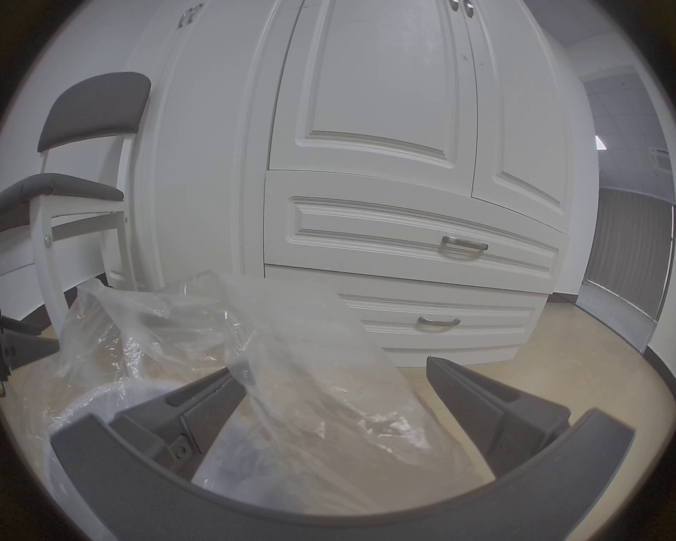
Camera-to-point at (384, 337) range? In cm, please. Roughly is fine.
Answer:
40 cm
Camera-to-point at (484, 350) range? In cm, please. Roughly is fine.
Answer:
42 cm
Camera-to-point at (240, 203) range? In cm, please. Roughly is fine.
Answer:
32 cm
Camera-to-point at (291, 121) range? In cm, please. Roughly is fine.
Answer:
27 cm
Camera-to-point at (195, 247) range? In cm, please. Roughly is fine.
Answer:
36 cm
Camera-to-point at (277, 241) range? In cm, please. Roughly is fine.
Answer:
34 cm
